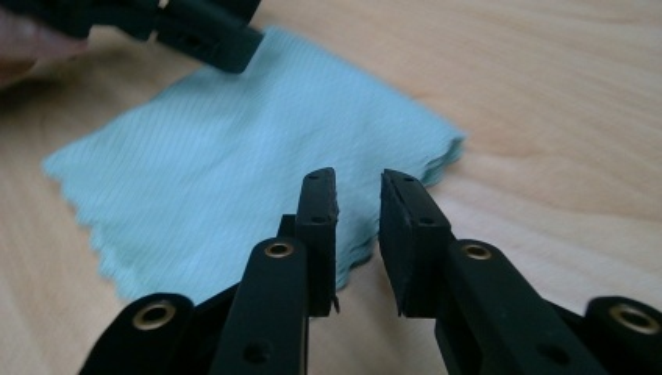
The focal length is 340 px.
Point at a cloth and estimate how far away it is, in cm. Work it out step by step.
Location: (234, 157)
Opposite edges: (105, 274), (407, 97)
Span in pixels = sqrt((407 - 105)**2 + (274 - 97)**2) = 350 px
Actual span ~ 13.9 cm
Distance from the camera = focal length * actual span / span in pixels = 340 * 13.9 / 350 = 13.5 cm
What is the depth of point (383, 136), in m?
0.14
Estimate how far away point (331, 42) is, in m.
0.18
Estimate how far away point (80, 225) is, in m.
0.14
